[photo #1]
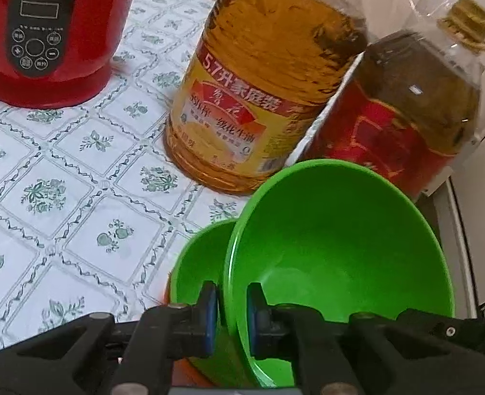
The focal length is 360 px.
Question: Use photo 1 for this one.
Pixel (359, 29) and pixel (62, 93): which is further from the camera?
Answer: Pixel (62, 93).

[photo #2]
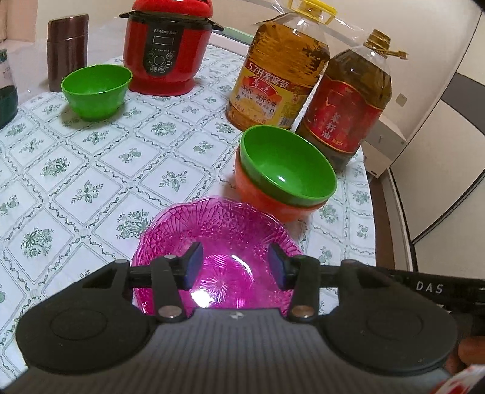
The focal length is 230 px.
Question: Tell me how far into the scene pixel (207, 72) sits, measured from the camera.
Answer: 670 millimeters.

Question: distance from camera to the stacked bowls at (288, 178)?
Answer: 370 millimeters.

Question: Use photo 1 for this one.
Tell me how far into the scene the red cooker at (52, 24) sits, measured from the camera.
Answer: 319 millimeters.

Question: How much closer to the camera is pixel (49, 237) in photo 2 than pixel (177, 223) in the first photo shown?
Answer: 181 millimeters.

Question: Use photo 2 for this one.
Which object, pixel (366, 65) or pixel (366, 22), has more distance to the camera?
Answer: Pixel (366, 22).

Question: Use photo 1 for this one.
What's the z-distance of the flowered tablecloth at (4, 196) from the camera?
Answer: 309 millimeters.

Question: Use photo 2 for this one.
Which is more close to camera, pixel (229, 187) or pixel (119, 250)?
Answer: Pixel (119, 250).

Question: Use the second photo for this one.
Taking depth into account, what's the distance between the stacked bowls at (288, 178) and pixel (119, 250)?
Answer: 276 millimeters.

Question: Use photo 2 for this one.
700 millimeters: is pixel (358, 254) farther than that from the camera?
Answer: No.

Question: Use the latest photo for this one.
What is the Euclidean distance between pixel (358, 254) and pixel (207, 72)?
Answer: 674 millimeters.

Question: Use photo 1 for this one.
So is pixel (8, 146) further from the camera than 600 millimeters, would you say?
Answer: No.

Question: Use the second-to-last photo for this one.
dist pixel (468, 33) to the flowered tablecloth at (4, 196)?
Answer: 498 millimeters.

